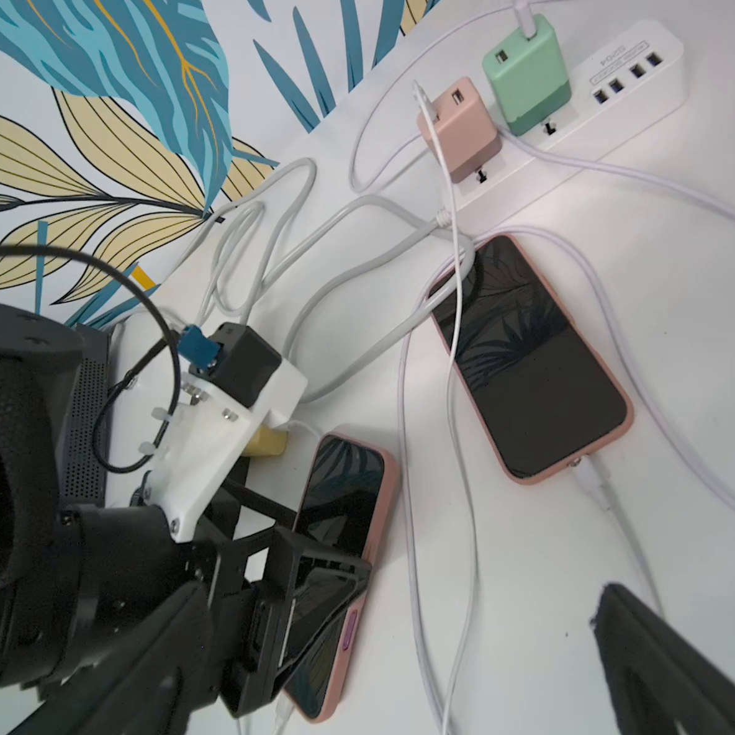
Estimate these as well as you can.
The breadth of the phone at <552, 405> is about 7.1 centimeters.
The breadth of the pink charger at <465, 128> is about 3.5 centimeters.
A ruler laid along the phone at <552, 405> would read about 13.2 centimeters.
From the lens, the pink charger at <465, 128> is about 26.6 centimeters away.
